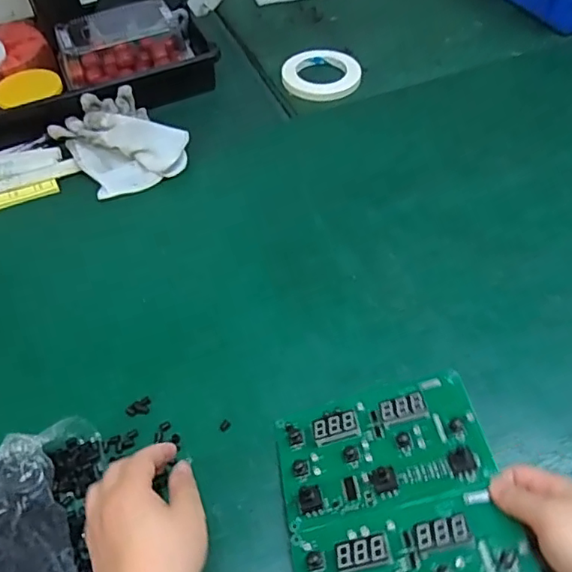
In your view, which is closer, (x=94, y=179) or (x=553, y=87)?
(x=94, y=179)

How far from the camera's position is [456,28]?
92.2 cm

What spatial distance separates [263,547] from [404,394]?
17.1 cm

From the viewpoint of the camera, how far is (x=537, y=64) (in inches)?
33.20

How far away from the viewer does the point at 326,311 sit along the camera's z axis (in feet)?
1.856

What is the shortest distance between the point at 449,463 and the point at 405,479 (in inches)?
1.41

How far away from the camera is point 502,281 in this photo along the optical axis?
1.902ft

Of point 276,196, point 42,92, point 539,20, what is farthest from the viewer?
point 539,20

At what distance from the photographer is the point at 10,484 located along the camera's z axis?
1.294 feet

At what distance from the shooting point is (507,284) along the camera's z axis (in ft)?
1.890

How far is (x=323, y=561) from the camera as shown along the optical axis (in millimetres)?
406

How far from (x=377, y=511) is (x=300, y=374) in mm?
149

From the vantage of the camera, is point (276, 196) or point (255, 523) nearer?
point (255, 523)

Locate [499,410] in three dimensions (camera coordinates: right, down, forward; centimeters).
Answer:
(19.2, 11.3, 49.4)

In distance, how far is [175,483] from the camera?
390 mm

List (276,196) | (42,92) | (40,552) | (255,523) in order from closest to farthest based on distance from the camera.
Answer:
1. (40,552)
2. (255,523)
3. (276,196)
4. (42,92)

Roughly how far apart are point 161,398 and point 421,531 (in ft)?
0.847

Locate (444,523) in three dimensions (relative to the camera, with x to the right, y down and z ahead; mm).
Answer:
(112, 168, 389)

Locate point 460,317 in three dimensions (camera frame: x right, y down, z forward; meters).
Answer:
(0.176, 0.032, 0.554)

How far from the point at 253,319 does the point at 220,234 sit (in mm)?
127

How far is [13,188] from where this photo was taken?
704 millimetres

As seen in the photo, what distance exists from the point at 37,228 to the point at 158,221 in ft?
0.503
